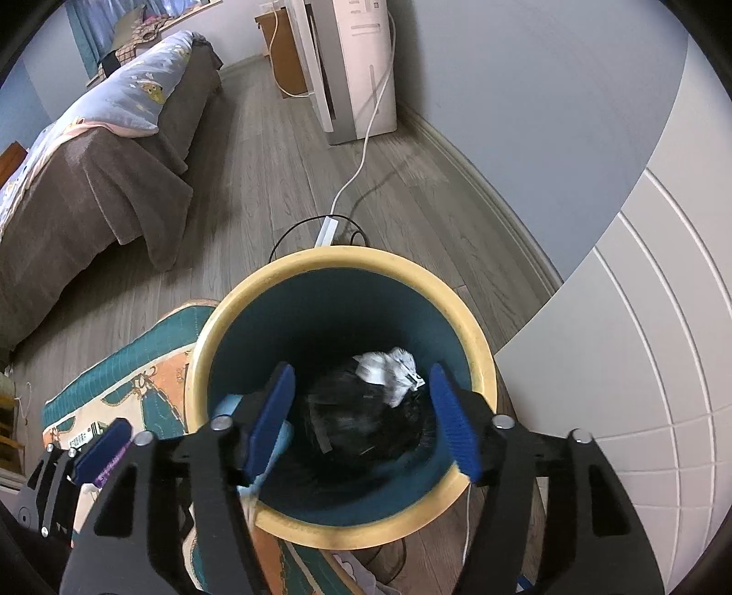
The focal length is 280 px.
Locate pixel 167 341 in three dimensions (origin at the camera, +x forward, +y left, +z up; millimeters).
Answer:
(264, 224, -48)

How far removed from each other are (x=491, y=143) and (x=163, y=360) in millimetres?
672

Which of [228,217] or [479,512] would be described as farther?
[228,217]

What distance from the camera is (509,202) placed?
0.506m

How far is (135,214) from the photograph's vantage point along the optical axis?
0.509 metres

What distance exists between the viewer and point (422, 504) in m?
0.159

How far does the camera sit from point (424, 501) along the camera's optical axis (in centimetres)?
16.1

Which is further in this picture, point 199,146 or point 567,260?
point 199,146

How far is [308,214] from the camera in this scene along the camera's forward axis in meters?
0.666

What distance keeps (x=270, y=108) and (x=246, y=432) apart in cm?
144.6

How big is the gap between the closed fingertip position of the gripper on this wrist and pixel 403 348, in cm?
23.0

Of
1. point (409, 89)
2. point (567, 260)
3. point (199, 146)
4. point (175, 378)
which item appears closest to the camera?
point (175, 378)

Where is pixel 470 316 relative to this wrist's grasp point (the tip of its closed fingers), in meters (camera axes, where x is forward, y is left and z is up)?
(0.091, -0.088, 0.023)

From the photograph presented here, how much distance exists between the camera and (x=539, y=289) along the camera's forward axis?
0.482 metres

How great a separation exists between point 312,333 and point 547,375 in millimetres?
299

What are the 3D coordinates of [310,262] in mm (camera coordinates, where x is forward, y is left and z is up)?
(262, 49, 35)

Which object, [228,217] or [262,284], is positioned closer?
[262,284]

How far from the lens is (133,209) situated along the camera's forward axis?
1.634ft

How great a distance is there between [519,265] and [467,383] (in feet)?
1.380

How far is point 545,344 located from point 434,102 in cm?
66.5

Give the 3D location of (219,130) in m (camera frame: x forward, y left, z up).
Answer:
(1.046, 0.687, 0.814)

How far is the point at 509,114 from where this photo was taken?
380 millimetres

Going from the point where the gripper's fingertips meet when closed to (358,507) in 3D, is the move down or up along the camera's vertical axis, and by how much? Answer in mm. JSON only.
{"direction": "down", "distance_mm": 139}

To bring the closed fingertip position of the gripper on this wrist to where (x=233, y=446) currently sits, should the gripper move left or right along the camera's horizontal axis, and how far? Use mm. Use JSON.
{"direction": "left", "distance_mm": 38}

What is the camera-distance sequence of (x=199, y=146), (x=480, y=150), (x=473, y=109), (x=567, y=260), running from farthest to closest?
(x=199, y=146) → (x=480, y=150) → (x=473, y=109) → (x=567, y=260)

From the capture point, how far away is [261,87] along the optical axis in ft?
4.295
